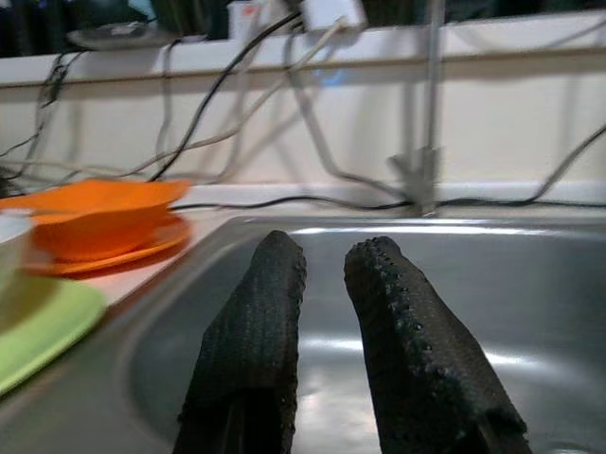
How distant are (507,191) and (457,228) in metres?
0.125

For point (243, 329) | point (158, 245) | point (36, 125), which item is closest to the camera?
point (243, 329)

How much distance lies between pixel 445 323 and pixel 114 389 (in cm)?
19.8

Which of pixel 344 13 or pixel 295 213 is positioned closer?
pixel 344 13

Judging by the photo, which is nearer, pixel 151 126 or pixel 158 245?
pixel 158 245

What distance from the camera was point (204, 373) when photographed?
62 millimetres

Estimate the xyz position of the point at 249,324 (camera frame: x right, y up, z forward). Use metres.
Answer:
(-0.009, -0.017, 0.065)

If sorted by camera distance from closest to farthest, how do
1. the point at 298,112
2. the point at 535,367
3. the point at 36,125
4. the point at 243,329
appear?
the point at 243,329 → the point at 535,367 → the point at 298,112 → the point at 36,125

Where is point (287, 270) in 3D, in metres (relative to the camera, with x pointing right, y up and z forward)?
(-0.003, -0.010, 0.084)

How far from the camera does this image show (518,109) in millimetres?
506

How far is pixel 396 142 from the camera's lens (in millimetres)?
549

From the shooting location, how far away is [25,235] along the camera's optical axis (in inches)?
9.73

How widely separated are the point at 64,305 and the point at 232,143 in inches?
14.46

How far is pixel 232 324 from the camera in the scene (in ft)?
0.215

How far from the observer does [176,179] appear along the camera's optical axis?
61.5cm

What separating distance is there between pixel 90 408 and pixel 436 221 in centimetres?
41.4

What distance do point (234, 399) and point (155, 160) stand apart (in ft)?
1.906

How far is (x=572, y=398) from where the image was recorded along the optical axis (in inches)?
16.75

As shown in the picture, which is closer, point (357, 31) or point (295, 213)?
point (357, 31)

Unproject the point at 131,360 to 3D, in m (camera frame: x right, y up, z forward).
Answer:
(-0.109, -0.088, 0.241)

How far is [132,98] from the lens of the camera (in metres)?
0.594

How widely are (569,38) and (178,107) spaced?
1.737ft

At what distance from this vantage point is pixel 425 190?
46.4cm
